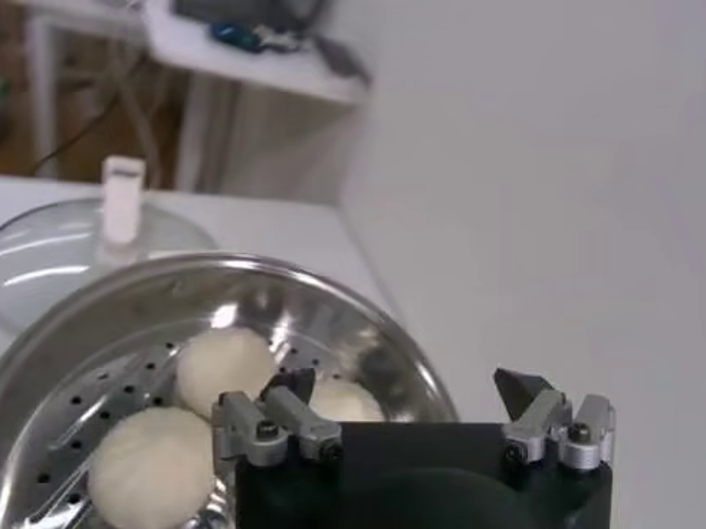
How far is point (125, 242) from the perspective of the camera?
0.621 m

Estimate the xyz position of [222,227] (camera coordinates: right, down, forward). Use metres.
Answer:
(-0.208, -0.058, 0.769)

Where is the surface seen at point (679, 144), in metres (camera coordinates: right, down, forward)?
(0.280, -0.103, 0.383)

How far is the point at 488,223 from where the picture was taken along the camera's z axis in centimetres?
60.2

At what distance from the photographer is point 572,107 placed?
0.482 m

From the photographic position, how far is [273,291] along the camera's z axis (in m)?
0.416

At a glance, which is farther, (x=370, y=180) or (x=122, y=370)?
(x=370, y=180)

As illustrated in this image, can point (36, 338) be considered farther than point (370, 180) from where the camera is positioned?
No

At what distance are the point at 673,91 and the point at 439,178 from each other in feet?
1.123

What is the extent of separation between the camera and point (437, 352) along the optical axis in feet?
2.250

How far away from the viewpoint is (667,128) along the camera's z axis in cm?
39.1

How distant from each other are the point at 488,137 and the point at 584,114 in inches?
5.79

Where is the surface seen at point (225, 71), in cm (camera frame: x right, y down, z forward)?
(-19.1, -29.0, 72.0)

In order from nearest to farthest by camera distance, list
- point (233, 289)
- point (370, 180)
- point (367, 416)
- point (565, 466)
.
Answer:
point (565, 466)
point (367, 416)
point (233, 289)
point (370, 180)

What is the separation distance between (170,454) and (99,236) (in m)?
0.468

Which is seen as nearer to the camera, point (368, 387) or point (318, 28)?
point (368, 387)

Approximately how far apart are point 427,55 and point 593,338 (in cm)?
49.0

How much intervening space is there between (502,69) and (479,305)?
30.1 cm

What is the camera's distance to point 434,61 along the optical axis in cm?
70.5

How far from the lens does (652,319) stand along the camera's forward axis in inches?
16.09

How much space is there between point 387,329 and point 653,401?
0.254 m

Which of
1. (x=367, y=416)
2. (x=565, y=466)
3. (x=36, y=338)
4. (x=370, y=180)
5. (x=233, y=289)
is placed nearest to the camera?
(x=565, y=466)

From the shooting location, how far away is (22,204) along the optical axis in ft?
2.193
